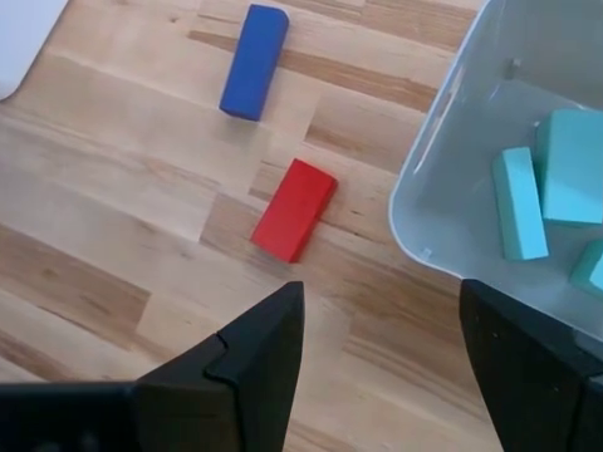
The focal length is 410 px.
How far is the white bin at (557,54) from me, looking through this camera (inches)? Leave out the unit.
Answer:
8.6
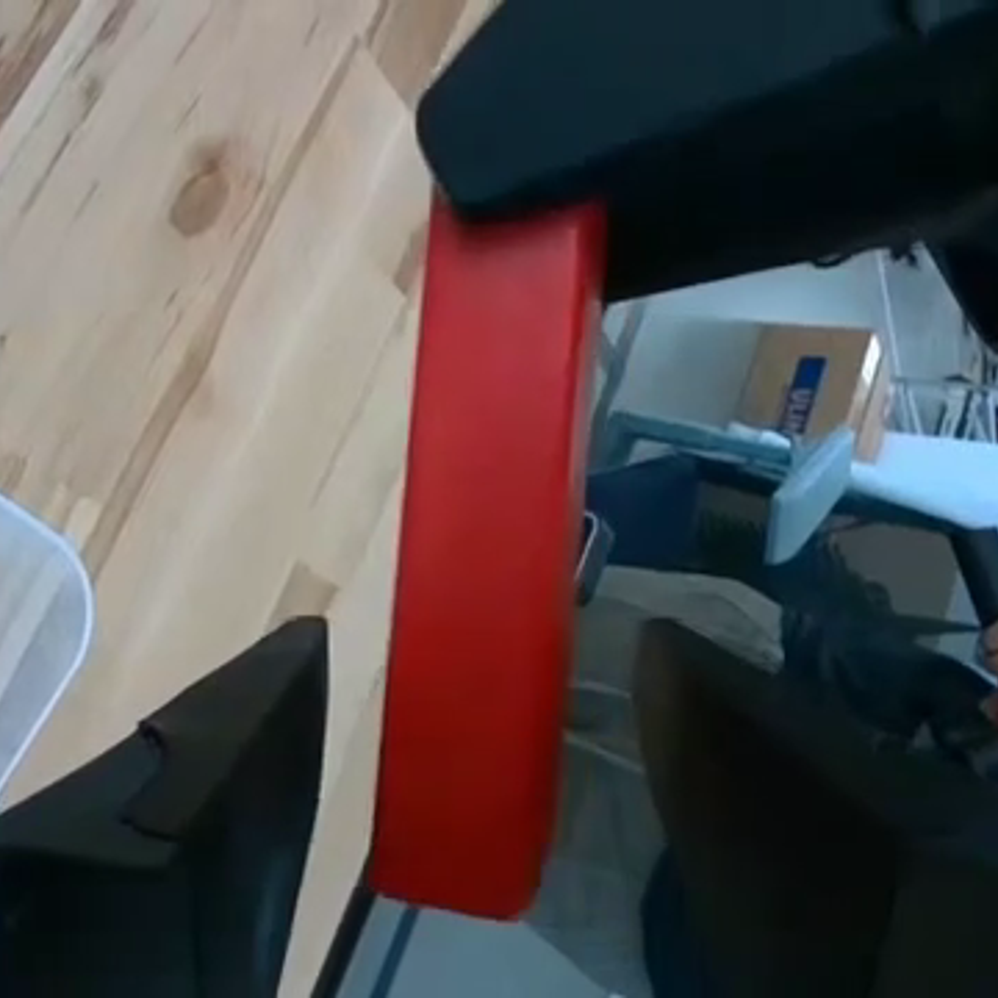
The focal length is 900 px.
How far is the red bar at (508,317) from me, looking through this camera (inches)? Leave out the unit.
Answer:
3.6
